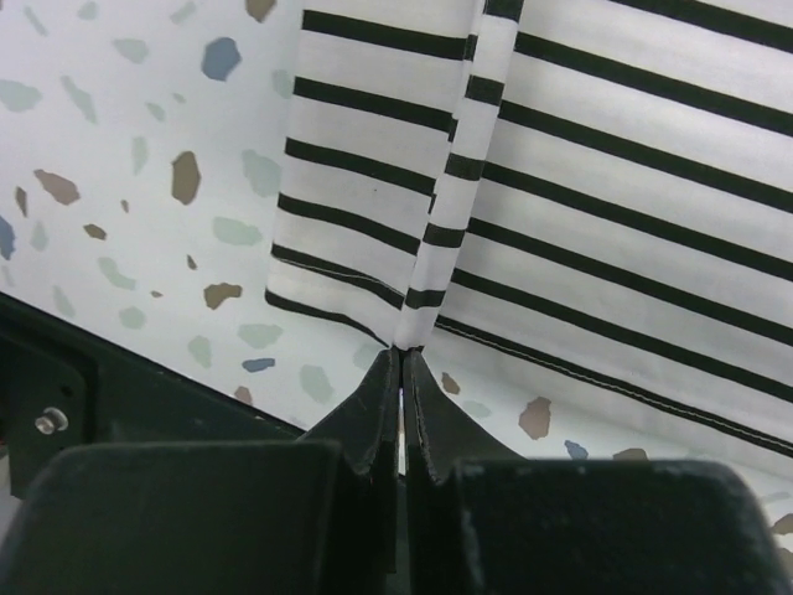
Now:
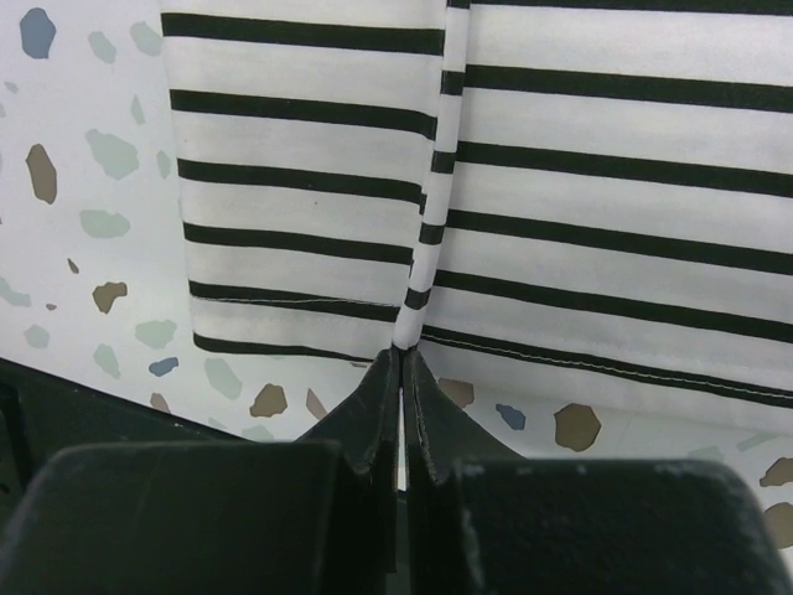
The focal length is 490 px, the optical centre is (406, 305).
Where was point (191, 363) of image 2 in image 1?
[287, 366]
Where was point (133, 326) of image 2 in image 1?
[237, 325]
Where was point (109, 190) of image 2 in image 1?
[251, 204]
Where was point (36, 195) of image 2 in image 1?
[173, 194]
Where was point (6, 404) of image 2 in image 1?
[86, 375]
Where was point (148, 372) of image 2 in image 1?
[240, 367]
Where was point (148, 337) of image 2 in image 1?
[250, 337]
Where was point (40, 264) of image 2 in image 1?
[157, 255]
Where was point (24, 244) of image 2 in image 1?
[145, 235]
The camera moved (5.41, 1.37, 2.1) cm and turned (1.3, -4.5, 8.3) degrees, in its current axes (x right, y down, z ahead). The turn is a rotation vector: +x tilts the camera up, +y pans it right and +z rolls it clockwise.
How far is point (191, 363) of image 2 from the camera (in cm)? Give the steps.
Match in image 1: (287, 366)
Lens distortion: small
With the camera's turn undone = (287, 366) rotated by (-1.3, 4.5, -8.3) degrees = (337, 390)
Parallax in x = 337 − 191 = 146 px
Pixels from centre = 337 − 406 = -69 px
Depth = (focal length × move right − pixels from centre × move ahead) / parallax = (490 × 5.41 − (-69) × 2.1) / 146 = (2650.9 − (-144.9)) / 146 = 2795.8 / 146 = 19.1 cm
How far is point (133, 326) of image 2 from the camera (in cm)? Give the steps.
Match in image 1: (237, 325)
Lens distortion: small
With the camera's turn undone = (237, 325) rotated by (-1.3, 4.5, -8.3) degrees = (284, 356)
Parallax in x = 284 − 133 = 151 px
Pixels from centre = 284 − 406 = -122 px
Depth = (focal length × move right − pixels from centre × move ahead) / parallax = (490 × 5.41 − (-122) × 2.1) / 151 = (2650.9 − (-256.2)) / 151 = 2907.1 / 151 = 19.3 cm
